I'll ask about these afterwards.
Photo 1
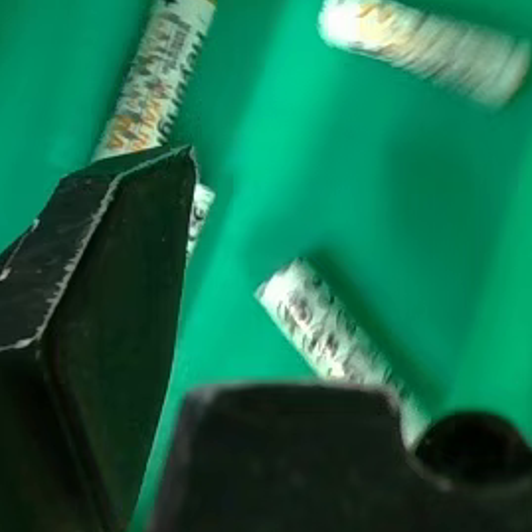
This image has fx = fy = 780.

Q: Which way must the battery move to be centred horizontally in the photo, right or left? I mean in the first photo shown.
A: left
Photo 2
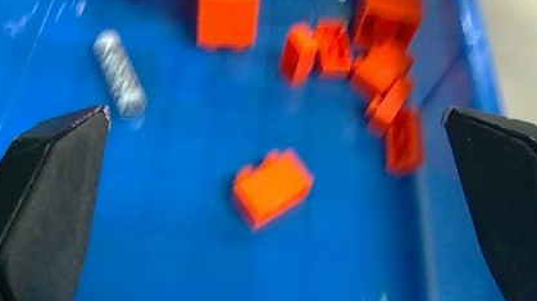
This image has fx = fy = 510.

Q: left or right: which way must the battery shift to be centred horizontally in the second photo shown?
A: right
